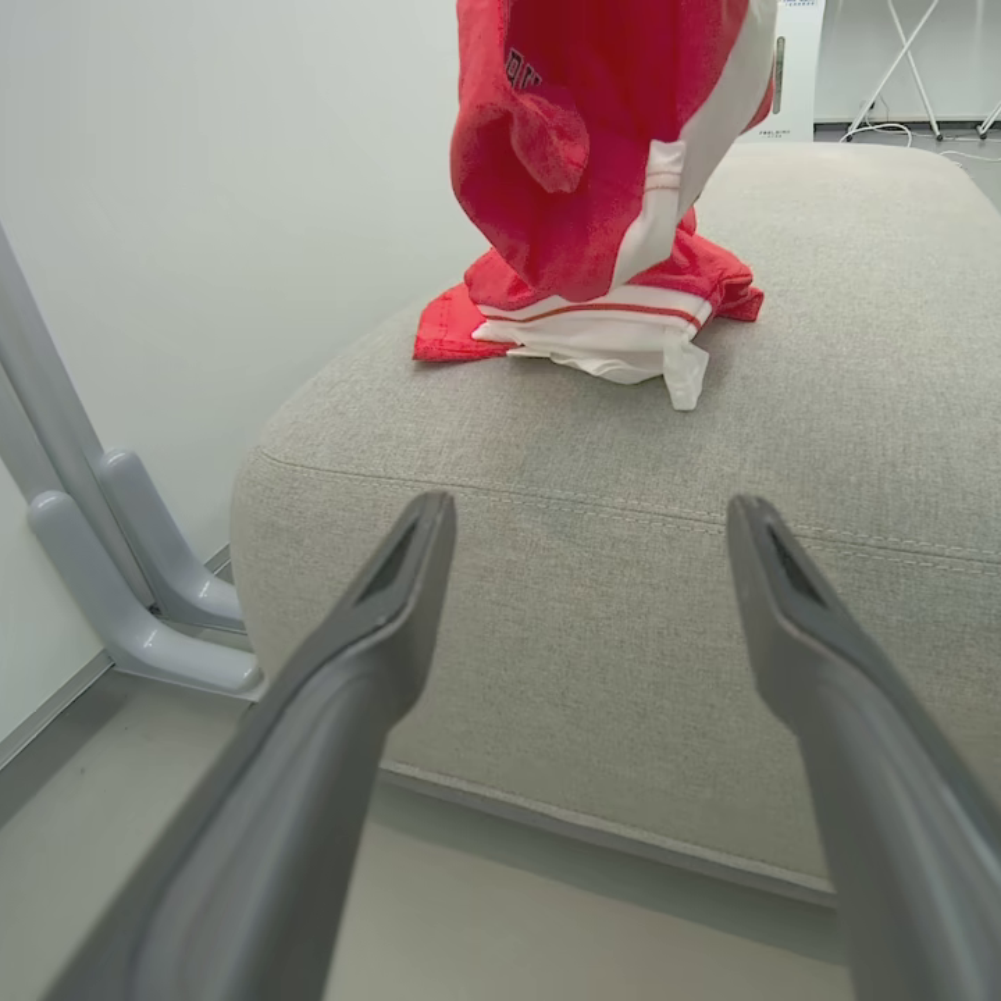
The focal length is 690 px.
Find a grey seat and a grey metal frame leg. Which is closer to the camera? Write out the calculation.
Grey seat: pixel (794, 460), depth ≈ 31.9 cm
Grey metal frame leg: pixel (110, 586), depth ≈ 58.3 cm
Comparison: 31.9 < 58.3
Closer: grey seat
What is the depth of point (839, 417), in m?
0.333
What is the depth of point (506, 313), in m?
0.388
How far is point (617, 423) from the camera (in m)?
0.351
